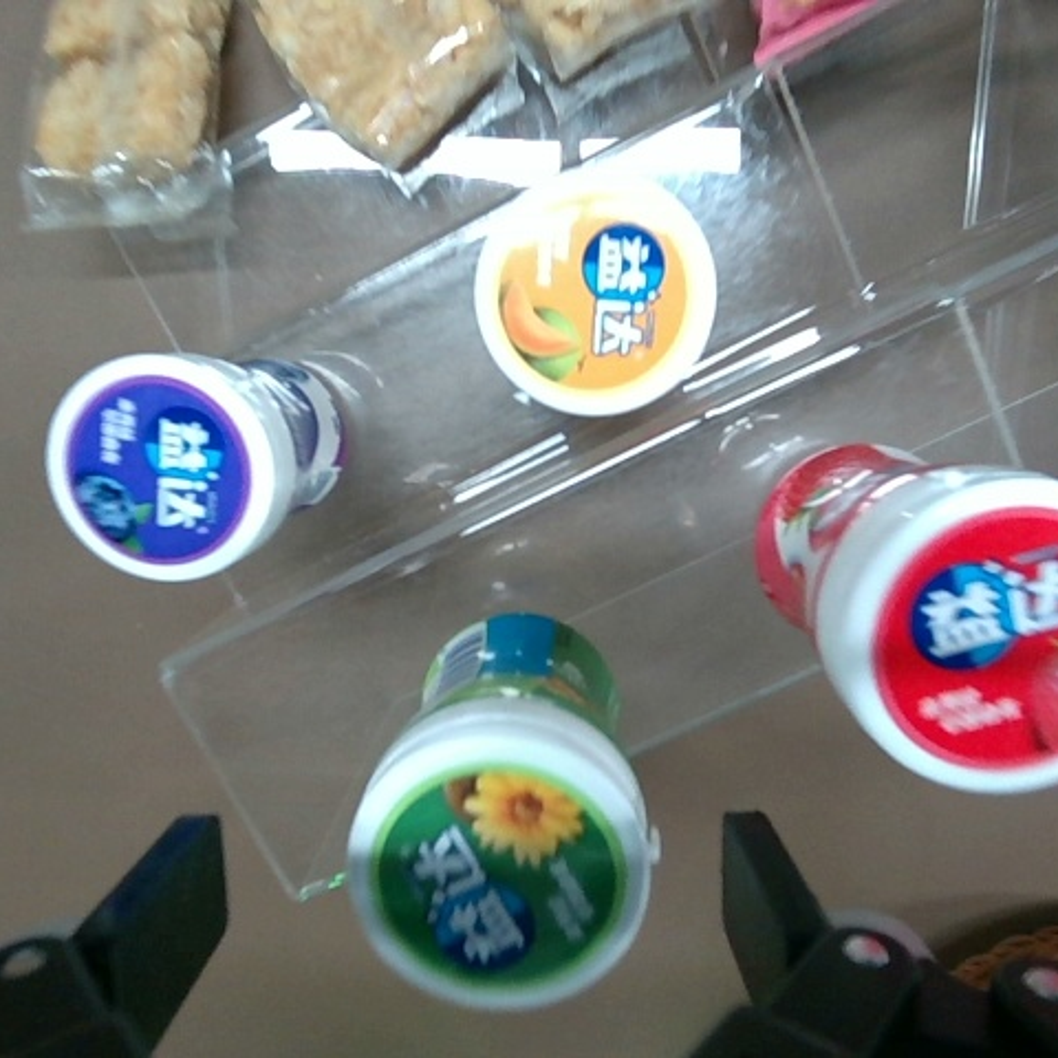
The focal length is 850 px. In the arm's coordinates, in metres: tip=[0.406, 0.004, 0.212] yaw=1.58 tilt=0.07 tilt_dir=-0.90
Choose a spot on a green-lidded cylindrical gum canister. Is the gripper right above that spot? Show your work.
Green-lidded cylindrical gum canister: pixel (505, 851)
Going straight down, the gripper lands at: (481, 821)
Gap right in the image ≈ 0.006 m
Gap up in the image ≈ -0.002 m
Image right, in the arm's axes = (cos(yaw), sin(yaw)) = (cos(1.58), sin(1.58)) = (-0.009, 1.000)
Image up, in the arm's axes = (-sin(yaw), cos(yaw)) = (-1.000, -0.009)
Move = gap right · image right + gap up · image up = 0.006 · (-0.009, 1.000) + (-0.002) · (-1.000, -0.009) = (0.002, 0.006) m
Target = tip + move = (0.406, 0.004) + (0.002, 0.006) = (0.408, 0.010) m
Distance to move = √(0.002² + 0.006²) = 0.006 m
Lined up (within 0.02 m)? 0.006 < 0.02, so yes
